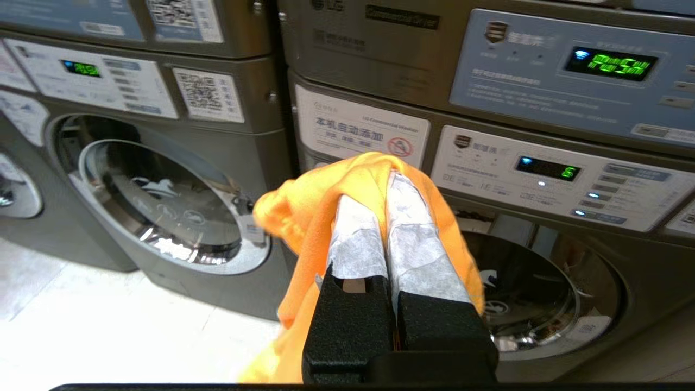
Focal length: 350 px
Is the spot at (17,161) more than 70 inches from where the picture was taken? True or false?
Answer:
false
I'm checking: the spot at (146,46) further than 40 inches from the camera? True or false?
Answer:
false
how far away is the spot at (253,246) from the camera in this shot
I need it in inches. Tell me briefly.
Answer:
About 34.4 inches from the camera.
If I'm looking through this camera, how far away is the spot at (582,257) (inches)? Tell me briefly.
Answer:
Roughly 21.1 inches.
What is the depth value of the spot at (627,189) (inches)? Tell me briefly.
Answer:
Approximately 16.3 inches.
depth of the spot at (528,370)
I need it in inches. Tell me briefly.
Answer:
Close to 34.8 inches.
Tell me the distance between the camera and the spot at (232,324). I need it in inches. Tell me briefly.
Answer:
49.4 inches, roughly.
